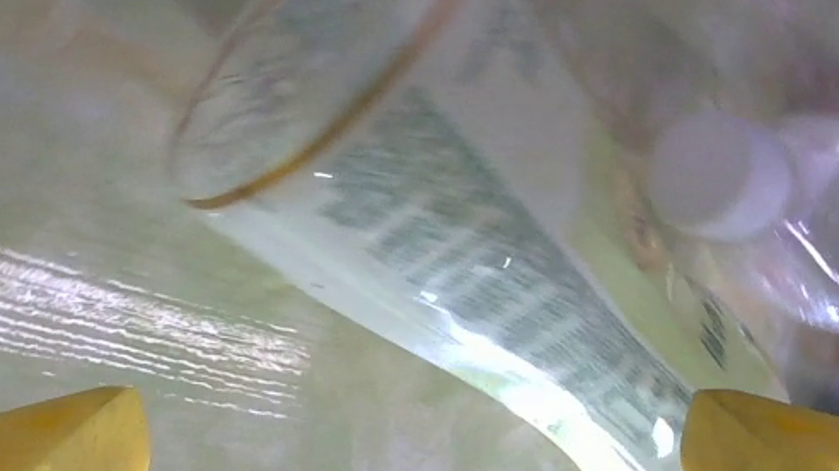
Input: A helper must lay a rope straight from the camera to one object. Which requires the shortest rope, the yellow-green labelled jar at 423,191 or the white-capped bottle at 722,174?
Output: The yellow-green labelled jar.
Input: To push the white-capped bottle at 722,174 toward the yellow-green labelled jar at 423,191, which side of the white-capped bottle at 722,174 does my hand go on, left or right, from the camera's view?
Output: Right.
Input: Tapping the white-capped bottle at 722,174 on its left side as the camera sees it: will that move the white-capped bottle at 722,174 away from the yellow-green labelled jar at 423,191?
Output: Yes.
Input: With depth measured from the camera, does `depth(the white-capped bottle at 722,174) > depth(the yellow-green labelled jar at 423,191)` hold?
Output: Yes.
